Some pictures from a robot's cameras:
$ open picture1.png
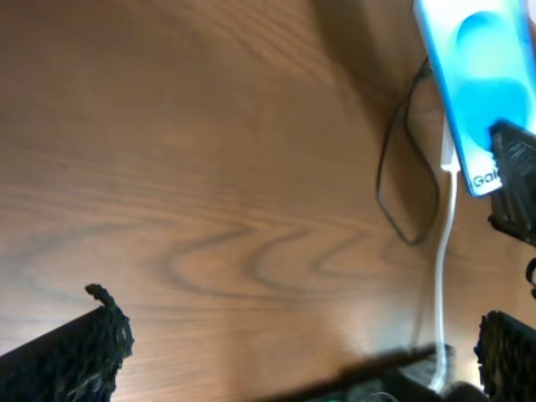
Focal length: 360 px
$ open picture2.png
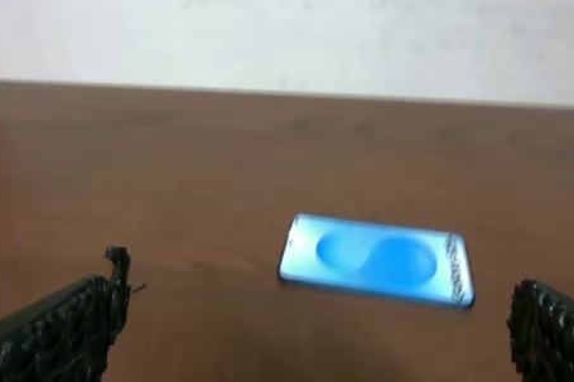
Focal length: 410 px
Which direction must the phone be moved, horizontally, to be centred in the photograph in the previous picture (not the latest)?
left
